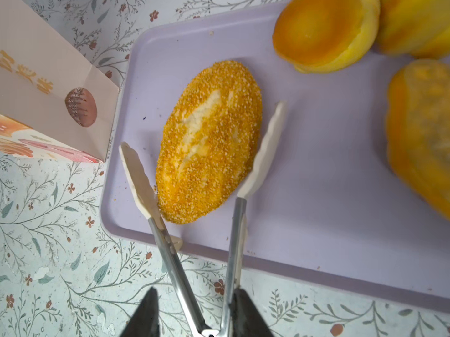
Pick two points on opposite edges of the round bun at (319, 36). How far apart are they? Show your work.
Real size ≈ 8.6 cm
Edges: (272, 36), (376, 36)
Size in pixels = 376 - 272 = 104 px
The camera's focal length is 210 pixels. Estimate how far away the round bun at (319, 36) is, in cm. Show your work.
Distance = focal length · real size / size in pixels = 210 · 8.6 / 104 = 17.4 cm
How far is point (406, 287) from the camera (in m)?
0.165
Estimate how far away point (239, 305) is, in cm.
8.2
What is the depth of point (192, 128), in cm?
18.9
